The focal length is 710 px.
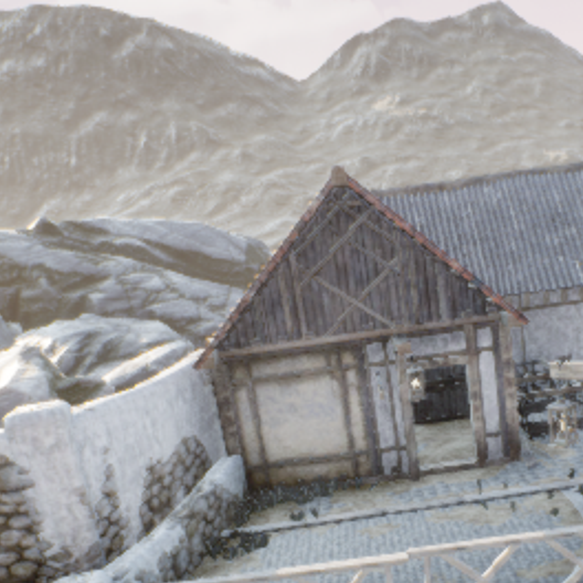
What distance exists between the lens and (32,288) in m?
30.0

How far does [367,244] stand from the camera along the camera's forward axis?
1337 centimetres

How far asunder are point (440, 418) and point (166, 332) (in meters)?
11.1

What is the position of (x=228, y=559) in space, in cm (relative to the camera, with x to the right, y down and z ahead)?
(-103, 443, 1129)

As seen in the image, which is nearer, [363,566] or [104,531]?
[363,566]

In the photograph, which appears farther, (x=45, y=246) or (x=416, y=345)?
(x=45, y=246)

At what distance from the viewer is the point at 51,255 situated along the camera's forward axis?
3112 cm

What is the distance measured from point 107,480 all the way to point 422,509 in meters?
5.36

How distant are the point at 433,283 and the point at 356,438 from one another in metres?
3.42

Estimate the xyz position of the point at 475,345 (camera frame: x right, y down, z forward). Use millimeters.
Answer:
(3638, 1085, 13552)

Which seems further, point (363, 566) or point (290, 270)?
point (290, 270)

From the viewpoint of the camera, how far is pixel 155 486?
1150 cm

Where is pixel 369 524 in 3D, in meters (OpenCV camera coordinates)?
(1.36, 4.07, 11.76)

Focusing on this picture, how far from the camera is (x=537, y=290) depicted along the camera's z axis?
17.8 m

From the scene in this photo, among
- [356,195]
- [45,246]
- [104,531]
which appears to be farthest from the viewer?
[45,246]

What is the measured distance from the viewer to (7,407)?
14.0 meters

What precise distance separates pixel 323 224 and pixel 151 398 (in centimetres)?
440

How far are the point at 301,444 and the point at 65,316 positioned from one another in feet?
59.8

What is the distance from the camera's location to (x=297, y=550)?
36.7ft

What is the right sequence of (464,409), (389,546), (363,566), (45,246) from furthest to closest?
1. (45,246)
2. (464,409)
3. (389,546)
4. (363,566)

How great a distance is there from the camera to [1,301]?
29.7m

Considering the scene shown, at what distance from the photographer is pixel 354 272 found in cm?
1342

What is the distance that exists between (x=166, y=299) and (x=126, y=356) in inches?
243
